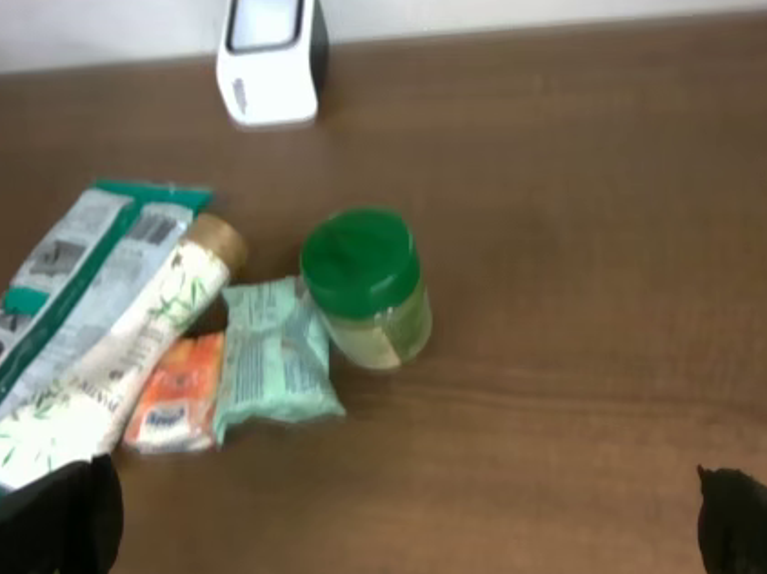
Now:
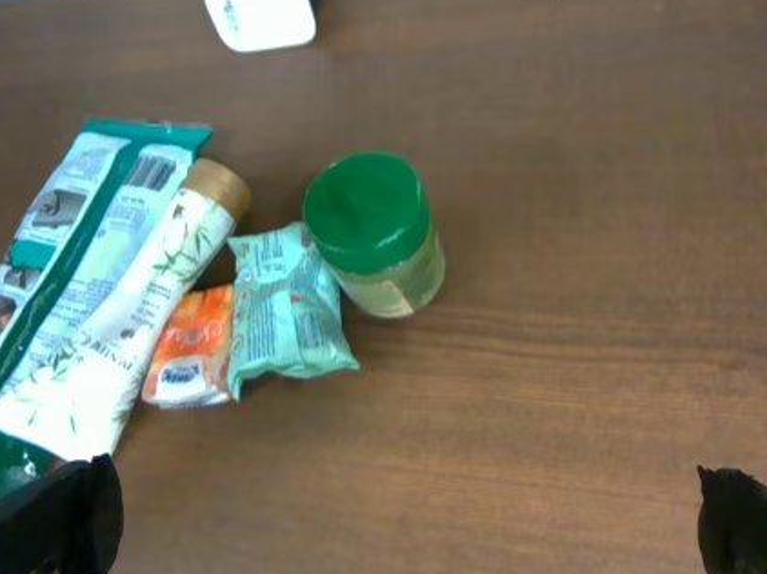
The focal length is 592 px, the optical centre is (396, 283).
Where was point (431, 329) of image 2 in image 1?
[417, 382]
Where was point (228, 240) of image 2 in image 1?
[222, 290]
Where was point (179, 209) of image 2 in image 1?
[178, 258]
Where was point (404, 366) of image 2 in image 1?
[390, 416]
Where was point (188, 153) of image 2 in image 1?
[188, 211]
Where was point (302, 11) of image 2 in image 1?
[306, 91]
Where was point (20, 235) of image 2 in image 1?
[16, 282]
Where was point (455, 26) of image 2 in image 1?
[447, 111]
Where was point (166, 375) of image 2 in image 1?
[150, 417]
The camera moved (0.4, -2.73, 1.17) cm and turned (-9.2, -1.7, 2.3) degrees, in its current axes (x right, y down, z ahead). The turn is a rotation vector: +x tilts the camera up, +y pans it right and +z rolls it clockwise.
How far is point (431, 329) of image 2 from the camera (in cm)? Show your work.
In image 1: (417, 382)
Lens distortion: small
Without the rotation = (417, 382) rotated by (9.2, 1.7, -2.3) degrees = (436, 285)
Shift in y = 285 − 329 = -44 px
Pixels from centre = 285 − 283 = 2 px
Depth = (focal length × move down − pixels from centre × move ahead) / shift = (592 × (-2.73) − 2 × 1.17) / (-44) = (-1616.16 − 2.34) / (-44) = -1618.5 / (-44) = 36.8 cm
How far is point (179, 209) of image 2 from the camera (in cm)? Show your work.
In image 1: (178, 258)
Lens distortion: small
Without the rotation = (178, 258) rotated by (9.2, 1.7, -2.3) degrees = (191, 171)
Shift in y = 171 − 209 = -38 px
Pixels from centre = 171 − 283 = -112 px
Depth = (focal length × move down − pixels from centre × move ahead) / shift = (592 × (-2.73) − (-112) × 1.17) / (-38) = (-1616.16 − (-131.04)) / (-38) = -1485.12 / (-38) = 39.1 cm
